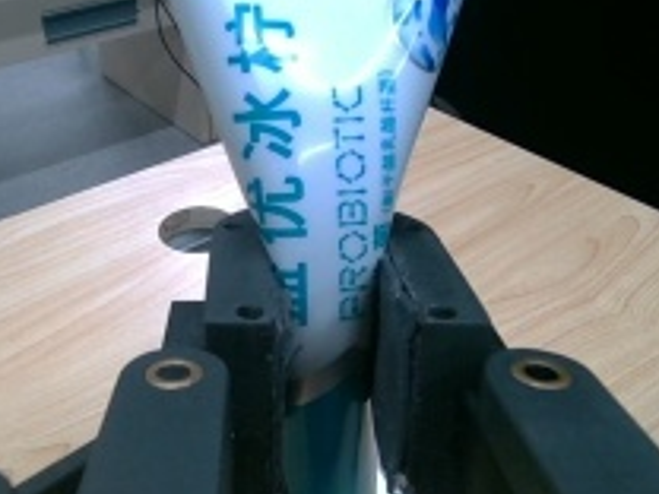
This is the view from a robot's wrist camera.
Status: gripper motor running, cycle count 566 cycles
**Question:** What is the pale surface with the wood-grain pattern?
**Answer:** It is a tabletop.

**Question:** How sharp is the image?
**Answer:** Somewhat soft and low resolution.

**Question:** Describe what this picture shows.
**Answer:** A dark gripper is holding a white and teal tube with printed lettering above a light wood-grain tabletop.

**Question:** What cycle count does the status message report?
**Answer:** The status message reports 566 cycles.

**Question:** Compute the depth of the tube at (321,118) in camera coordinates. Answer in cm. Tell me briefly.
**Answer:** It's roughly 7.9 cm from the lens.

